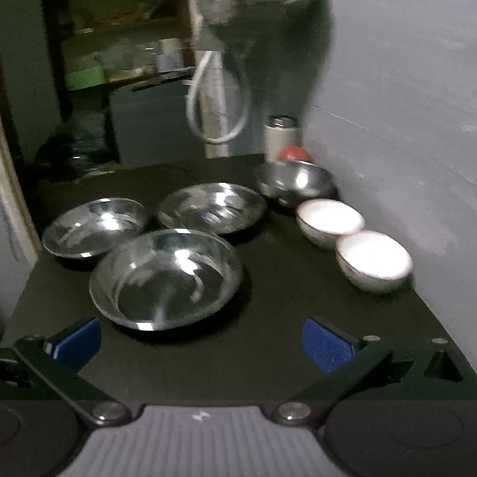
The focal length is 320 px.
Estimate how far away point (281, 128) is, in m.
0.59
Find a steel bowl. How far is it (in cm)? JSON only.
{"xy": [168, 278], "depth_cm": 36.6}
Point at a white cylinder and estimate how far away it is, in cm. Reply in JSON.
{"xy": [282, 132], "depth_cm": 59.4}
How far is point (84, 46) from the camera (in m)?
1.72
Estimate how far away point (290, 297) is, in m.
0.33
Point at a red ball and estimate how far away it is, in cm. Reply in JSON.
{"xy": [288, 153], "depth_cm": 55.8}
